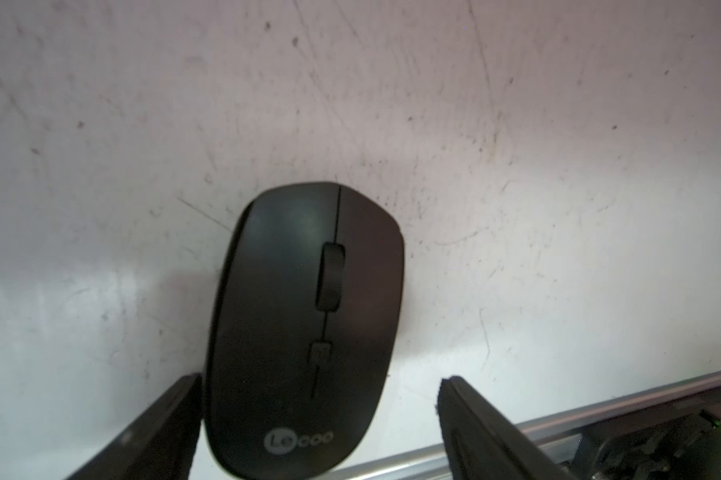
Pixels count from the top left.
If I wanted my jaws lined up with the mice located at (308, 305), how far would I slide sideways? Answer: left: 6 millimetres
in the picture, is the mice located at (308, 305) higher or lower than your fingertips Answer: higher
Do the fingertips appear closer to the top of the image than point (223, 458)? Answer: yes
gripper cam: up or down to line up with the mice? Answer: up
